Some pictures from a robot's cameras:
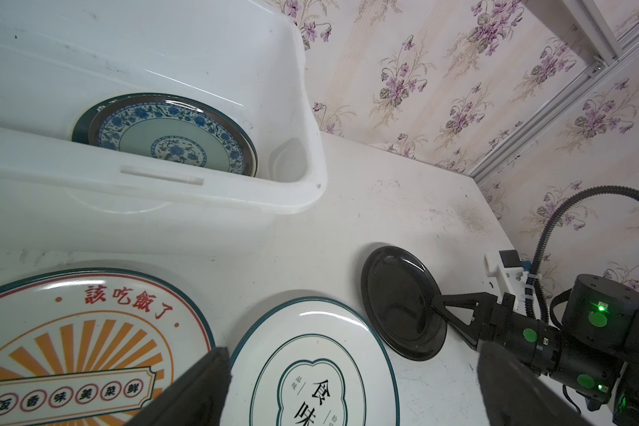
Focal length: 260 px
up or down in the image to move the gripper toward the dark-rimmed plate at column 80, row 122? up
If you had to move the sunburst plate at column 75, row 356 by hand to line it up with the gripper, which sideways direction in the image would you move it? right
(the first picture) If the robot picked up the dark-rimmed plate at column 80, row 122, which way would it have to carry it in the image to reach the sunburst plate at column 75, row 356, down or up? down
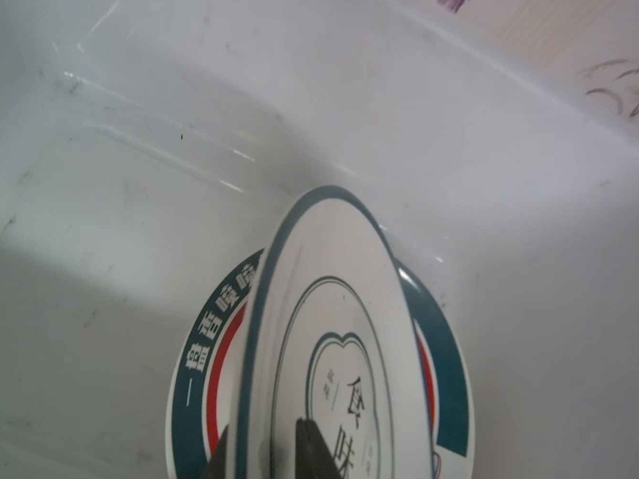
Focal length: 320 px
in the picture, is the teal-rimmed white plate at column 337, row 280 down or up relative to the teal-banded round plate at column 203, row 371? up
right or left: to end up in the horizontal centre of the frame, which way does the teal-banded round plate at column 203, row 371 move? right
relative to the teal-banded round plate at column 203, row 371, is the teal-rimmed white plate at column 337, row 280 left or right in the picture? right
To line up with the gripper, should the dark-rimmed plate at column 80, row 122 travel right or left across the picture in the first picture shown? right
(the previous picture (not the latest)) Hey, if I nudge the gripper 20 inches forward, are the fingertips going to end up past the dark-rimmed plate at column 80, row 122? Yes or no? Yes
